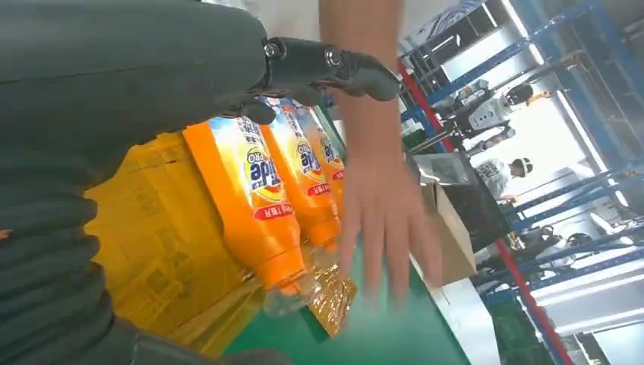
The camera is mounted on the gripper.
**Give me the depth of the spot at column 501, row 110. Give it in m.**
2.82

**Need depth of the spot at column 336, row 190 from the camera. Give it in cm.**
53

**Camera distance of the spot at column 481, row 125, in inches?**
113

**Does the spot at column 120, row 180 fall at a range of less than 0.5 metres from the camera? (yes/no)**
yes

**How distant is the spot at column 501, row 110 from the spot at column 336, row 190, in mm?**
2823

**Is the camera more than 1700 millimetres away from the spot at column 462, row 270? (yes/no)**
no

